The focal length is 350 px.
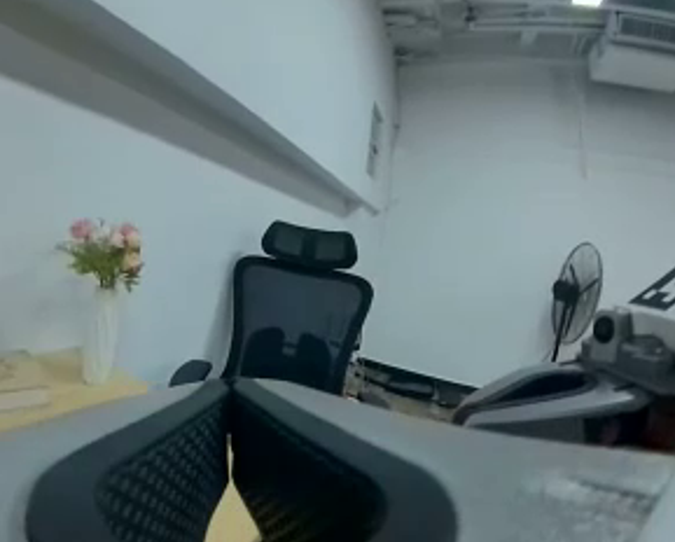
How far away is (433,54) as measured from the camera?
3.442 meters

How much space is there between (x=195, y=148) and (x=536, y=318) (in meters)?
3.465

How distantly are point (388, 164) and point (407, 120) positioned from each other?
59.3 centimetres

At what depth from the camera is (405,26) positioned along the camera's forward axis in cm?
287.7

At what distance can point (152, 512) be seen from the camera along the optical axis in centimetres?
6.6

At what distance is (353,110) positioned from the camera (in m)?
2.120

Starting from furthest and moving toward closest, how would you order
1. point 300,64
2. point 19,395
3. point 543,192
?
1. point 543,192
2. point 300,64
3. point 19,395

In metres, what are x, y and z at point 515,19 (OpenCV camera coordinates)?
(1.726, -2.116, 2.656)

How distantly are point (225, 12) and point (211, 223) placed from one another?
0.702 metres

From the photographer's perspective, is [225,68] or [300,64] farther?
[300,64]

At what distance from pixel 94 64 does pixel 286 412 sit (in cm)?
89.0

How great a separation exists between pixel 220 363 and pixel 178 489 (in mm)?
1473

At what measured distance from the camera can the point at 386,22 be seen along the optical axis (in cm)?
284.0

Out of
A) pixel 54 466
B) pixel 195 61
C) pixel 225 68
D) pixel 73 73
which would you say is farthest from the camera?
pixel 225 68

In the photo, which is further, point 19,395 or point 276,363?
point 276,363

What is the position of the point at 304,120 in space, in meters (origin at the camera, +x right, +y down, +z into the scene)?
(-0.119, -0.638, 1.409)

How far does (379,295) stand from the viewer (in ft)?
12.301

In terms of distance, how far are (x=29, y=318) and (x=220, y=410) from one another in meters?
0.801

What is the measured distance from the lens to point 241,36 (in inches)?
34.14

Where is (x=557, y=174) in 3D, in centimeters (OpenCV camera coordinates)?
(219.7, -86.0, 330.3)

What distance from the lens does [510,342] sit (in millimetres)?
3458

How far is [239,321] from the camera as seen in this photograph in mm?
1327

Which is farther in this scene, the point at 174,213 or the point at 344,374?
the point at 344,374
